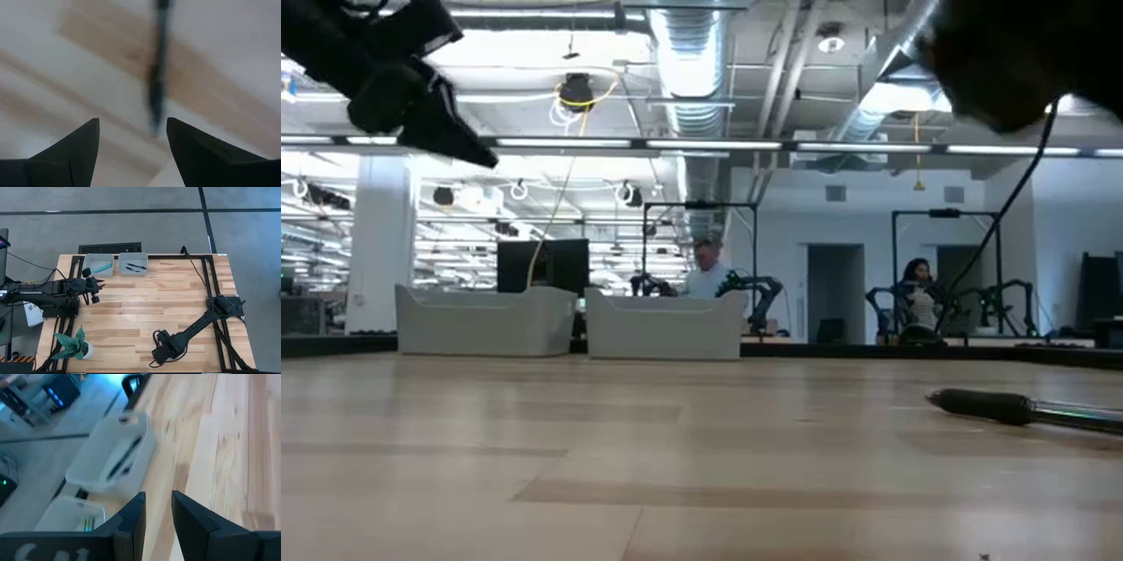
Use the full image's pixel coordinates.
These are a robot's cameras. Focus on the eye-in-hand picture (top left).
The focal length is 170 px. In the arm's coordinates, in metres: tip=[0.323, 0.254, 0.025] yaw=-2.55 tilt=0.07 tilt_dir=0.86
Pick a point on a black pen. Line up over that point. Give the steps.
Black pen: at (158, 73)
Going straight down, the gripper lands at: (132, 101)
Gap right in the picture ≈ 0.020 m
Gap up in the picture ≈ 0.024 m
Picture right, in the arm's axes = (cos(yaw), sin(yaw)) = (cos(-2.55), sin(-2.55)) = (-0.830, -0.558)
Picture up, in the arm's axes = (-sin(yaw), cos(yaw)) = (0.558, -0.830)
Move = gap right · picture right + gap up · picture up = 0.020 · (-0.830, -0.558) + 0.024 · (0.558, -0.830) = (-0.003, -0.031) m
New position = tip + move = (0.323, 0.254) + (-0.003, -0.031) = (0.320, 0.223) m
Distance to move = √((-0.003)² + (-0.031)²) = 0.031 m
Lined up already (within 0.02 m)? 0.031 ≥ 0.02, so no
